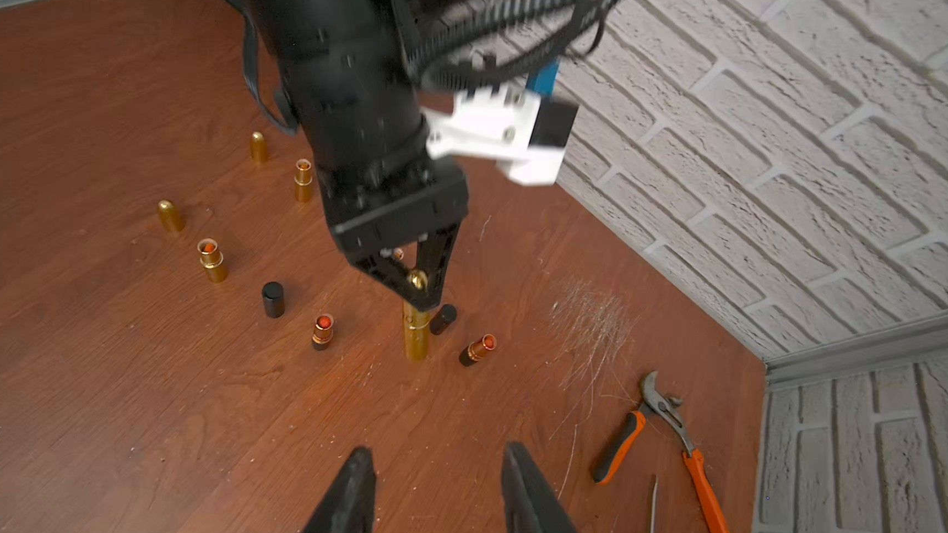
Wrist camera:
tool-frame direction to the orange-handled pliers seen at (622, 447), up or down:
down
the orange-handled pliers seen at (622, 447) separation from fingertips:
17.1 inches
